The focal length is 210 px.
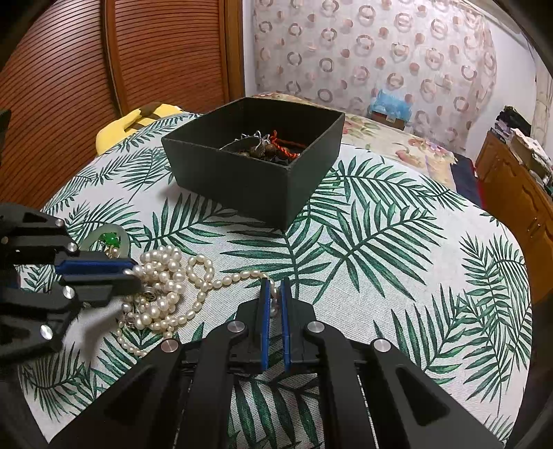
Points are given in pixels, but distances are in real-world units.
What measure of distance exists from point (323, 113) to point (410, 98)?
6.187 feet

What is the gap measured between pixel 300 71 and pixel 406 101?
1021 millimetres

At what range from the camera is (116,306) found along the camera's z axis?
117 millimetres

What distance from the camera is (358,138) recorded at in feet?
2.955

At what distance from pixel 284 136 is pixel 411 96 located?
1893mm

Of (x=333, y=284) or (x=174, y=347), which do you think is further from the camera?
(x=333, y=284)

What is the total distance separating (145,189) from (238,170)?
0.136 m

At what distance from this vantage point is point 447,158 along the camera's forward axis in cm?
85.1

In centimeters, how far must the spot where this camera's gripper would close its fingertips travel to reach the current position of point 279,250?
3.2

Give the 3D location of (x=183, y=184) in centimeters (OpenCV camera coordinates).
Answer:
(-9.0, -4.7, 19.2)

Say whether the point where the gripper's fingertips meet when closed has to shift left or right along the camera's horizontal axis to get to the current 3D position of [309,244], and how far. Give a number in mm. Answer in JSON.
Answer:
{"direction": "right", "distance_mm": 23}

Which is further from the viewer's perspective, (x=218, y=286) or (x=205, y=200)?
(x=205, y=200)

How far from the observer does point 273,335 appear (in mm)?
112

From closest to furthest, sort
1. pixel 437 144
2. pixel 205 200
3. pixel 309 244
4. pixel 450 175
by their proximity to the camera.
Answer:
pixel 309 244 → pixel 205 200 → pixel 450 175 → pixel 437 144

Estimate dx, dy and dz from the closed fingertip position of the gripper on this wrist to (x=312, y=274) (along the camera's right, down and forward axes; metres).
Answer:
(0.023, -0.009, 0.007)

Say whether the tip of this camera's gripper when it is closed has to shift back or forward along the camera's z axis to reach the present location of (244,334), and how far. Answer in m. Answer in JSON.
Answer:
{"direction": "back", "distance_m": 0.054}

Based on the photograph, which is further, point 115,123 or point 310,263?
point 115,123

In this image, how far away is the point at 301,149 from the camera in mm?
231

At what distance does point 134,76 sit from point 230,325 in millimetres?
1036

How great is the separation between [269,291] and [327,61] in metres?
2.097

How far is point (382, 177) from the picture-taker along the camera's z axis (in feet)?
0.673

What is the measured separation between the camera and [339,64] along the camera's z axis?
139.1 cm

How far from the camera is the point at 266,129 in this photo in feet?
0.763

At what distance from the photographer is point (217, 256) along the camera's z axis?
0.480 ft

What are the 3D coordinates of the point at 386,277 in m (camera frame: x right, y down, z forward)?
(0.077, 0.031, 0.132)

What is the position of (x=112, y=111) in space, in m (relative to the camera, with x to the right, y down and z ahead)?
(-0.689, -0.513, 0.587)

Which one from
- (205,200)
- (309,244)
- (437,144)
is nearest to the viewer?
(309,244)
